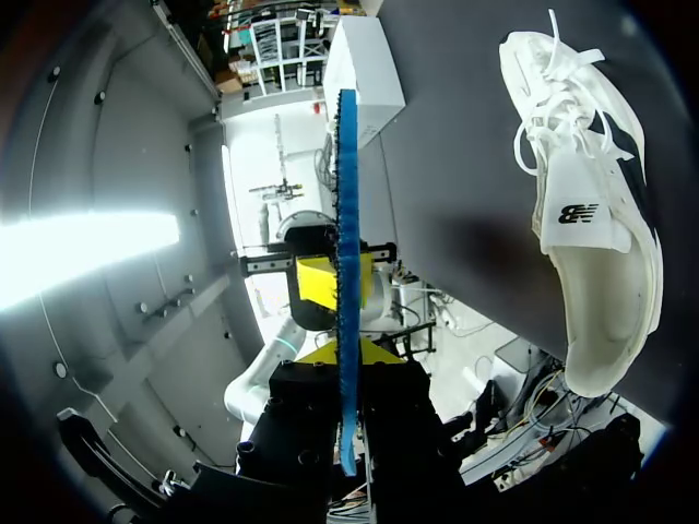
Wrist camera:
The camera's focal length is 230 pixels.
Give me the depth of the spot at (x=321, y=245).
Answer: The camera is 209 millimetres from the spot at (x=321, y=245).
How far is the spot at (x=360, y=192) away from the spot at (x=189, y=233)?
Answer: Best guess: 4128 millimetres.
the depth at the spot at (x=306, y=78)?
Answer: The spot at (x=306, y=78) sits about 3613 millimetres away.
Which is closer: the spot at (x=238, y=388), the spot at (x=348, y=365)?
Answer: Going with the spot at (x=348, y=365).
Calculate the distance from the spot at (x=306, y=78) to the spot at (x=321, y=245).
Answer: Somewhere around 5069 millimetres.
